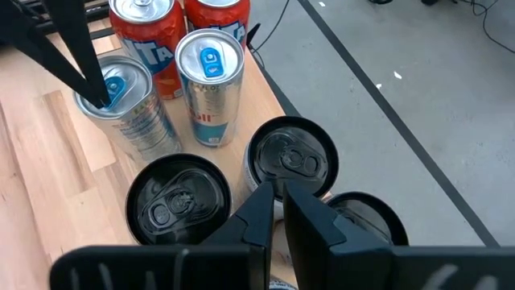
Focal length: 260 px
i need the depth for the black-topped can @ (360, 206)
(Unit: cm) 15 cm
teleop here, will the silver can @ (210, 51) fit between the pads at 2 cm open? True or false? false
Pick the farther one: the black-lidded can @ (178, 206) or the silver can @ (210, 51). the silver can
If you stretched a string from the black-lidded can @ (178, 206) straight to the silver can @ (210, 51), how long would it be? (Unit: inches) 5 in
